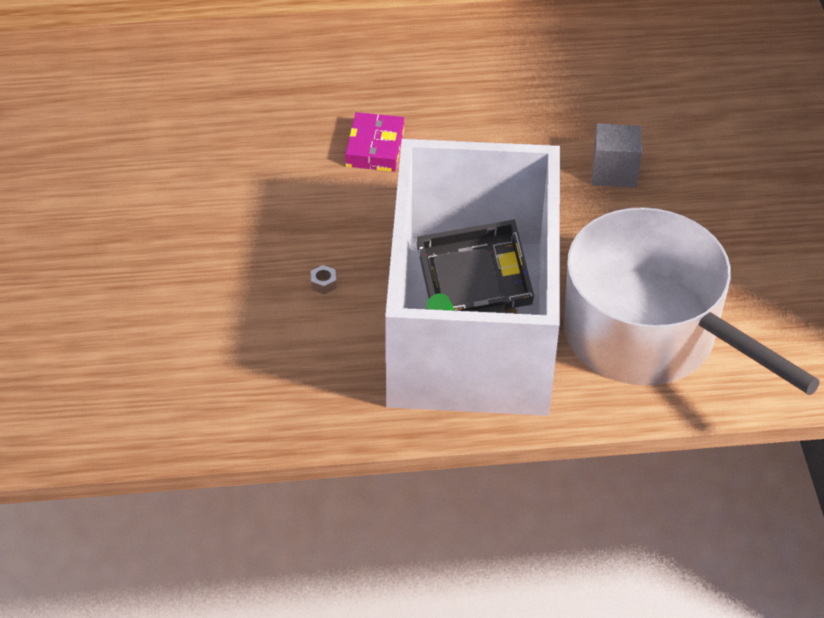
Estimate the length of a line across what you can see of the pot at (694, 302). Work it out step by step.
Physical size ≈ 18.9 cm
Opposite edges: (690, 372), (699, 224)
Size in the image = √((699 - 690)² + (372 - 224)²) = 148 px
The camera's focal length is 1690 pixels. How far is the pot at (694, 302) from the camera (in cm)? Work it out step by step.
Depth = focal length × physical size / size in the image = 1690 × 18.9 / 148 = 215.8 cm
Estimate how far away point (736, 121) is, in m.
2.426
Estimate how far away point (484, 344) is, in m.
1.979
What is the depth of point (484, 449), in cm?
203.8
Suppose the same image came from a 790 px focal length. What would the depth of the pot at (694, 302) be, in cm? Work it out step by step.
Depth = focal length × physical size / size in the image = 790 × 18.9 / 148 = 100.9 cm
